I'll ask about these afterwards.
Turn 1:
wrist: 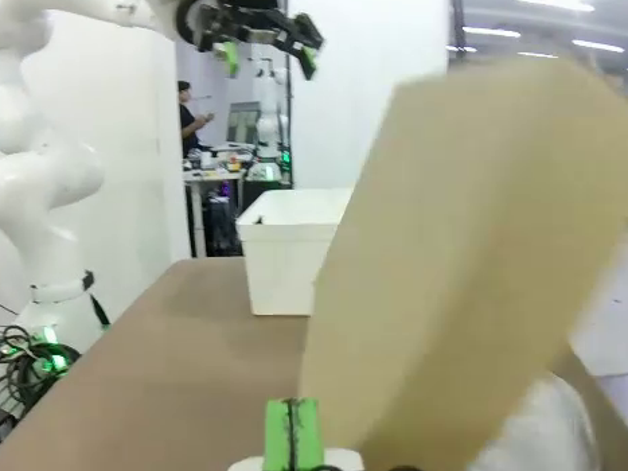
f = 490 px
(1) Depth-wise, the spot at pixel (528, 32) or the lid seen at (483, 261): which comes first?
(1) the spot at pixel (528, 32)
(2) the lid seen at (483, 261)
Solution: 2
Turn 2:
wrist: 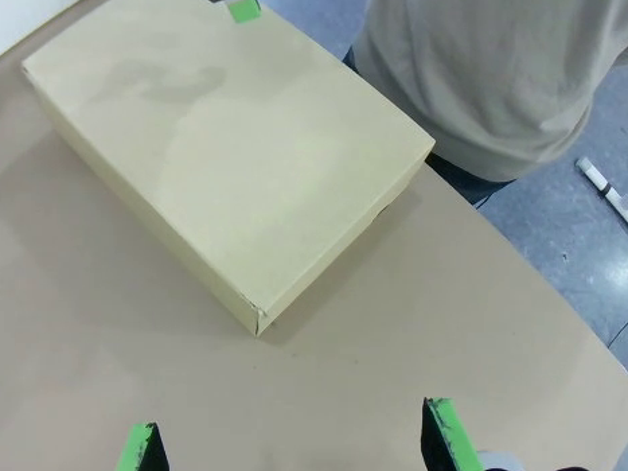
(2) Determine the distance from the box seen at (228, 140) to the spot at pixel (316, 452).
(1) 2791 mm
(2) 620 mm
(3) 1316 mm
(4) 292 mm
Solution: 4
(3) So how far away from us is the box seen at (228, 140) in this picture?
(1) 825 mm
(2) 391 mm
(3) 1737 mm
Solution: 2
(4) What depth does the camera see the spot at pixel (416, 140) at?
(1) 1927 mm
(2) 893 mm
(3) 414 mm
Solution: 3
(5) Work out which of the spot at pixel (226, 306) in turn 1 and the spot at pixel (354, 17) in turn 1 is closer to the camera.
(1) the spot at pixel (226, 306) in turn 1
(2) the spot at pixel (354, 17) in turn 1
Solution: 1
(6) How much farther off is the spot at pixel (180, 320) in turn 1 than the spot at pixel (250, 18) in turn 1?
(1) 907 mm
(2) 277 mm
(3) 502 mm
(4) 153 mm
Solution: 4
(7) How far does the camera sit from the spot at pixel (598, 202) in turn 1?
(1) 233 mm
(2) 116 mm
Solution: 2
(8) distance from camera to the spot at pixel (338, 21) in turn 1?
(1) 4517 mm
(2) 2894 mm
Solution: 2
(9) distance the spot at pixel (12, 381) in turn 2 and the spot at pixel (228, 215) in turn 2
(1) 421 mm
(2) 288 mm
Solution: 2
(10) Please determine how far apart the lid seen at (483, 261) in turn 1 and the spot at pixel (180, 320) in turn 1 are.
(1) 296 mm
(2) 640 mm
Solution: 2
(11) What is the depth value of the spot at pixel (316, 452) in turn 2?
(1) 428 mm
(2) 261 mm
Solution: 1
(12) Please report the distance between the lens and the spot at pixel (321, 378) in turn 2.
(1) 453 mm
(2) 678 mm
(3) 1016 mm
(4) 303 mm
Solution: 1
